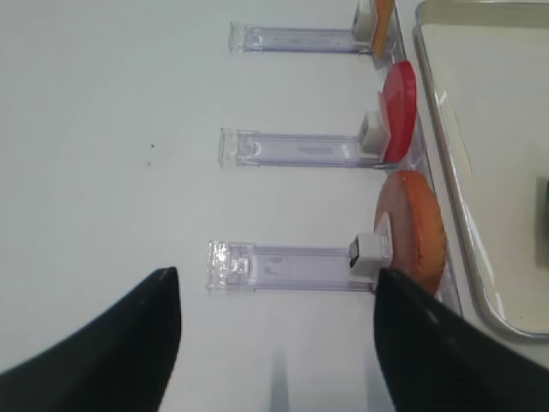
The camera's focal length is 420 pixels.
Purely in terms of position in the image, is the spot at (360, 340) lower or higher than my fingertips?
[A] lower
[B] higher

[A]

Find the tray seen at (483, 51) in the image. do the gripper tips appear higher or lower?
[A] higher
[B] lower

[B]

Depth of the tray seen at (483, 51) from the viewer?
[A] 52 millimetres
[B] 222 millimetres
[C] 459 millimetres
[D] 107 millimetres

[C]

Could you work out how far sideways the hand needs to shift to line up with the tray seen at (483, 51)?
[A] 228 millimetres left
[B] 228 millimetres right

[B]

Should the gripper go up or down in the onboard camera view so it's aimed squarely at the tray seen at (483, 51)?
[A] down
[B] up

[B]

